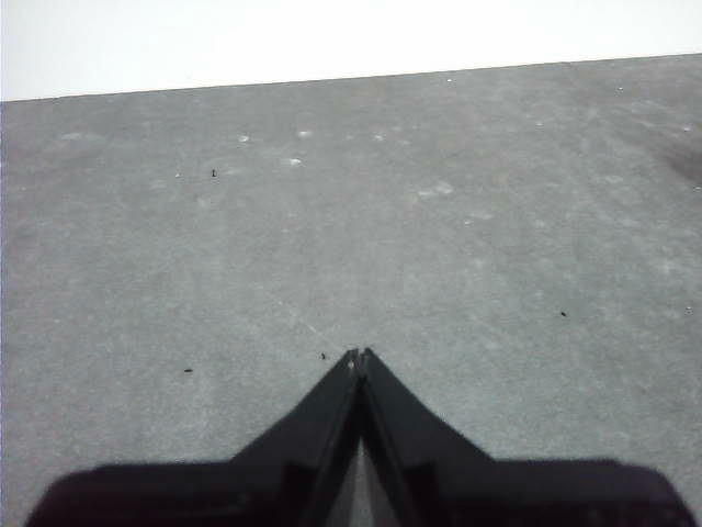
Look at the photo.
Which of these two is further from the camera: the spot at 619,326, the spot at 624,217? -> The spot at 624,217
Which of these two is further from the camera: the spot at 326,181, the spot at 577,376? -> The spot at 326,181
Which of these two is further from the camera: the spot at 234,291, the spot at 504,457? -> The spot at 234,291
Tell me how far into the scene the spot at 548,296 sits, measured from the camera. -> 31.1 cm
